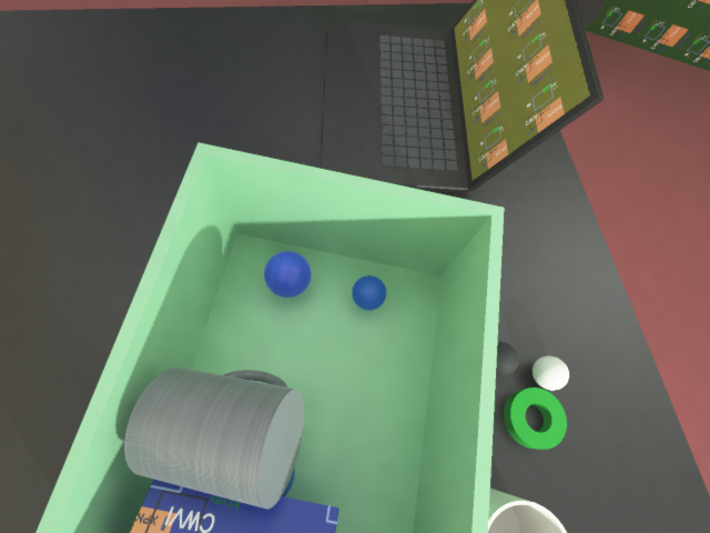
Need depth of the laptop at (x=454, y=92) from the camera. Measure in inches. Approx. 25.8 inches
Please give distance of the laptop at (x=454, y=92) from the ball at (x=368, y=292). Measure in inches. Approx. 15.1 inches
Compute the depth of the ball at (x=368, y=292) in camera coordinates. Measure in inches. Approx. 18.9 inches
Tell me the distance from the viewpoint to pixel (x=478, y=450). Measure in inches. Approx. 12.2 inches
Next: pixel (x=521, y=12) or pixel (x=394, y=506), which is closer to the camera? Pixel (x=394, y=506)
